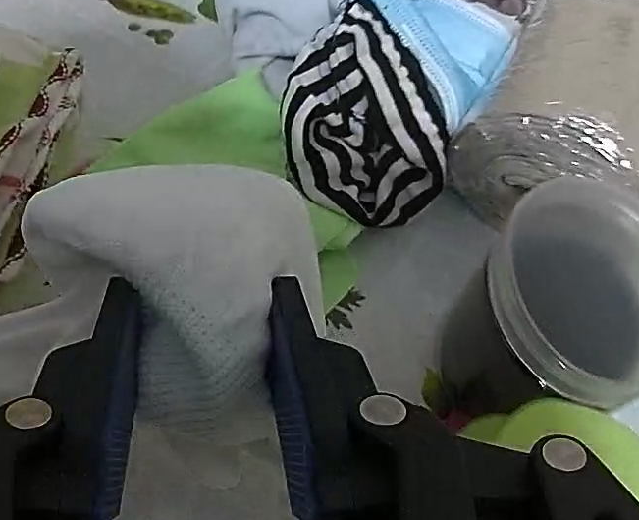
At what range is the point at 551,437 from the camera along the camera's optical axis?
0.084 m

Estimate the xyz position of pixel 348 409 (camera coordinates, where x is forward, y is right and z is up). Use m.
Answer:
(0.090, 0.005, -0.023)

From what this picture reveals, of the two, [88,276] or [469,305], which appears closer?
[88,276]

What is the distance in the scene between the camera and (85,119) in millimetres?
237

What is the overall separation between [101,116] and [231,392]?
0.560 feet

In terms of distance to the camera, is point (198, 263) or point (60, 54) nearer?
point (198, 263)

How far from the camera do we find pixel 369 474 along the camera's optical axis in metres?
0.081

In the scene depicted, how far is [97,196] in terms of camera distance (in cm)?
10.9

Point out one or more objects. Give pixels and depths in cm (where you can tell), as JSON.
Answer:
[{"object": "blue face mask", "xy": [447, 41]}, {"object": "clear-lidded jar", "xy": [584, 302]}, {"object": "pale cloth", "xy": [191, 262], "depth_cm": 10.8}, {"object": "beige roll", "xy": [584, 95], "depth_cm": 19.3}]

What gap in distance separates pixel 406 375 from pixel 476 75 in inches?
5.52

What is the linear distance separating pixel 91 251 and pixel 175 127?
118mm

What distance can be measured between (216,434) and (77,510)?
5.8 centimetres

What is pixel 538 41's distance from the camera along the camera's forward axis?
222 millimetres

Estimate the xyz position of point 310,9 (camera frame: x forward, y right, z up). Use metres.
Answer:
(0.229, -0.001, 0.100)

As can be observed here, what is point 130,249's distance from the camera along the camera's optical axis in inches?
4.23

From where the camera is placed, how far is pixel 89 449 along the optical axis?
0.076m

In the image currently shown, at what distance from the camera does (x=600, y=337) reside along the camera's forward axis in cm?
15.0

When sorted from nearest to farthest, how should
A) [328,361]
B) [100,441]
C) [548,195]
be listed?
[100,441] → [328,361] → [548,195]
